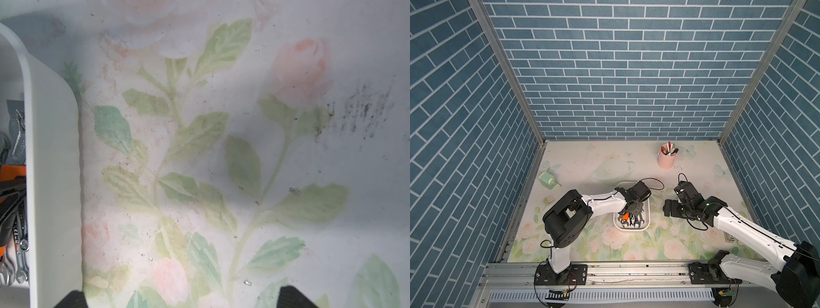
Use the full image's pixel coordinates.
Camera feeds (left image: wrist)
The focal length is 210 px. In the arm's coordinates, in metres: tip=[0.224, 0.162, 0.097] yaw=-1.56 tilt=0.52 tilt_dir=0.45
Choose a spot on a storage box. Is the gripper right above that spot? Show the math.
Storage box: pixel (54, 193)
Going straight down, the gripper lands at: (200, 237)
Offset right in the image ≈ -0.105 m
Offset up in the image ≈ 0.036 m
Image right, in the arm's axes = (cos(yaw), sin(yaw)) = (cos(-1.56), sin(-1.56)) = (0.011, -1.000)
Image up, in the arm's axes = (-sin(yaw), cos(yaw)) = (1.000, 0.011)
Move = offset right × image right + offset up × image up = -0.105 × (0.011, -1.000) + 0.036 × (1.000, 0.011) = (0.035, 0.105) m
New position = tip + move = (0.224, 0.162) + (0.035, 0.105) = (0.259, 0.267) m
Distance to move = √(0.035² + 0.105²) = 0.111 m
Lined up (within 0.02 m)? 0.111 ≥ 0.02, so no
